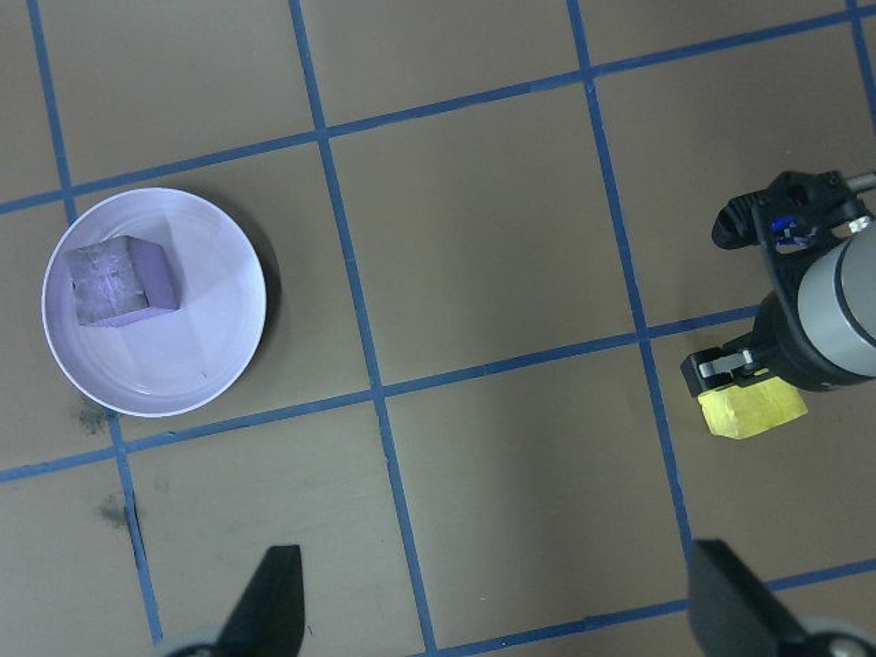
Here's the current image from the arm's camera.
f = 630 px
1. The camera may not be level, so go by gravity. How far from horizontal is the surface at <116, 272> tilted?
2 deg
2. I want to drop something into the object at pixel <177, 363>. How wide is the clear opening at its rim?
0.184 m
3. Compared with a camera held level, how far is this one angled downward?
87 deg
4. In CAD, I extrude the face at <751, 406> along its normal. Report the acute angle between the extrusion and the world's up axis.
2 deg
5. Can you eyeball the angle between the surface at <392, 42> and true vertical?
90 deg
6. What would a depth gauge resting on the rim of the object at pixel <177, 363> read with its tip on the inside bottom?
0.022 m
